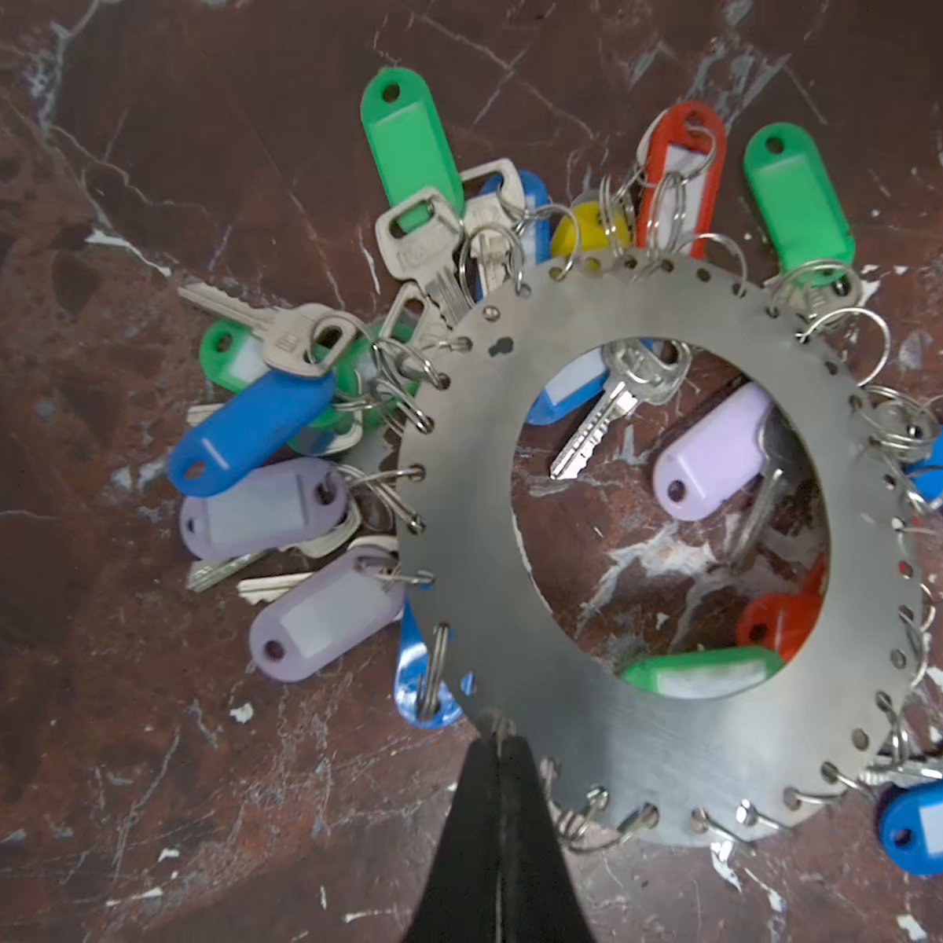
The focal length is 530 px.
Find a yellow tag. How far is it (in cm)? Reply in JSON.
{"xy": [593, 233], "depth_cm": 15.6}
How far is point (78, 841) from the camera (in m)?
0.152
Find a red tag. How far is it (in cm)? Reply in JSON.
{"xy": [687, 142], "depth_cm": 15.7}
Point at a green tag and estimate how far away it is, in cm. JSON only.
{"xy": [405, 132], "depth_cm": 15.6}
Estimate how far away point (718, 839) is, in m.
0.115
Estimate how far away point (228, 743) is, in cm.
15.4
